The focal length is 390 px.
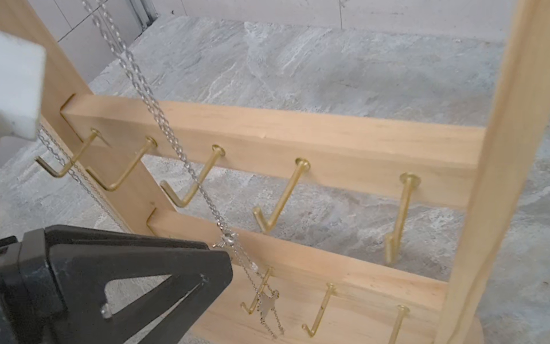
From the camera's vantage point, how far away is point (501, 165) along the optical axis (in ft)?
0.35

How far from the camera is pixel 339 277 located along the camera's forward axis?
7.72 inches

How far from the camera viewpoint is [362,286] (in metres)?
0.19

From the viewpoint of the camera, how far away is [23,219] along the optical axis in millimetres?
478

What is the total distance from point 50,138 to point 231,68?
367mm

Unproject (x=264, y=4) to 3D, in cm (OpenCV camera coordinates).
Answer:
(-1.8, -22.0, 62.9)

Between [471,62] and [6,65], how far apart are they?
0.43 m

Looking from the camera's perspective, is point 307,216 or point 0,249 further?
point 307,216

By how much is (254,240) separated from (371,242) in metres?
0.14

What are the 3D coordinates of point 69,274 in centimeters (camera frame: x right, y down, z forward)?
(-7.2, 3.4, 12.8)

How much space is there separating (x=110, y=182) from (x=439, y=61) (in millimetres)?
365

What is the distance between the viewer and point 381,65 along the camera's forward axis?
18.79 inches

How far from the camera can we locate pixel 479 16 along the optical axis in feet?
1.54

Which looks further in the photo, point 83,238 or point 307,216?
point 307,216

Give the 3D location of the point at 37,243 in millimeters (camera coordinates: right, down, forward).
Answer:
(-91, 26, 141)

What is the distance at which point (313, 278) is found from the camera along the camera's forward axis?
20.4 cm

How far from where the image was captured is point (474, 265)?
0.437 feet

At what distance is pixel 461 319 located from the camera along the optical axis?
6.11 inches

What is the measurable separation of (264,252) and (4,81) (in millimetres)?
143

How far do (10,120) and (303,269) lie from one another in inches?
5.68
